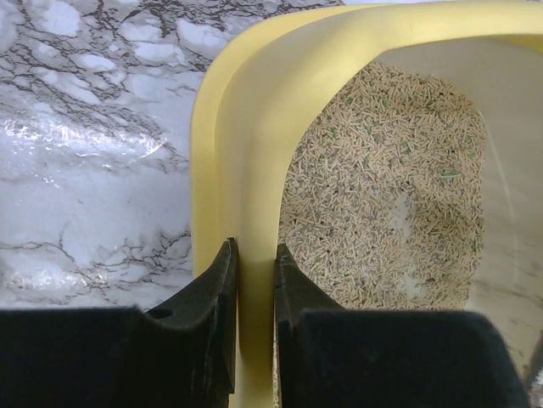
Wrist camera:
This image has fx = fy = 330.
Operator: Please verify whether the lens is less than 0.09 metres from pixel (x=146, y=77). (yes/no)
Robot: No
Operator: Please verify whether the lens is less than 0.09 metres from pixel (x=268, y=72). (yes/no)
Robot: No
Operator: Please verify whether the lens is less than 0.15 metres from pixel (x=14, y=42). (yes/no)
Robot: No
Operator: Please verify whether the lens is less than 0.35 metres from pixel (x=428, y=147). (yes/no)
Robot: Yes
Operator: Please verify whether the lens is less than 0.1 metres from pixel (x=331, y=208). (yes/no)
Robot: No
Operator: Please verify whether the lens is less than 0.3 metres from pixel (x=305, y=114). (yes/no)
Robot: Yes
